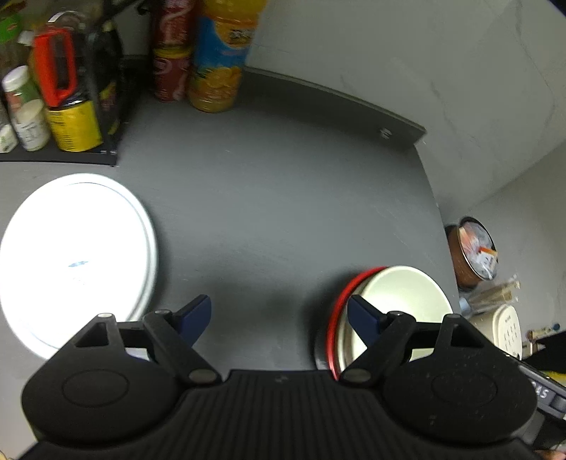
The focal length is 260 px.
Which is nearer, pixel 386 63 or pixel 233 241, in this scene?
pixel 233 241

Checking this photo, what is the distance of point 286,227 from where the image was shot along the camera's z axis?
1.113ft

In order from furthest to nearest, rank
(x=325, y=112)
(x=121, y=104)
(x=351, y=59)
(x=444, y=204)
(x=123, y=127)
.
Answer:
(x=444, y=204) → (x=325, y=112) → (x=351, y=59) → (x=123, y=127) → (x=121, y=104)

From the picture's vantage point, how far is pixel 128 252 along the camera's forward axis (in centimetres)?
24.3

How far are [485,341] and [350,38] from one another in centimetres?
46.3

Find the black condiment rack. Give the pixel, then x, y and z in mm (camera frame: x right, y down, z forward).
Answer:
(60, 156), at (-303, -113, 255)

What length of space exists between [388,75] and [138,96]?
45.8cm

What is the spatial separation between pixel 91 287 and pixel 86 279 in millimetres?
11

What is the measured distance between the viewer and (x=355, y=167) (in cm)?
43.4

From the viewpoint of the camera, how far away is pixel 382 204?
0.419m

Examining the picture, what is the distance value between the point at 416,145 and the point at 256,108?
1.378 feet

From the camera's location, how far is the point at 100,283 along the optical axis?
229 mm

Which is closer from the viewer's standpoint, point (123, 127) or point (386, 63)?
point (123, 127)

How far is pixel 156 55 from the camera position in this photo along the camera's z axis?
0.943 ft

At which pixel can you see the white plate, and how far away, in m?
[76,262], 0.227 m

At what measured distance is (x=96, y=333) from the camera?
0.254ft

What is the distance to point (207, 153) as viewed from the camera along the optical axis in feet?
1.147

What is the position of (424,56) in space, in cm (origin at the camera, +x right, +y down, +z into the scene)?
(26.9, -33.9, 34.7)

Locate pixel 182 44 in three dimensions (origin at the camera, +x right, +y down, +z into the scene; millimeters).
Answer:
(-141, -280, 283)
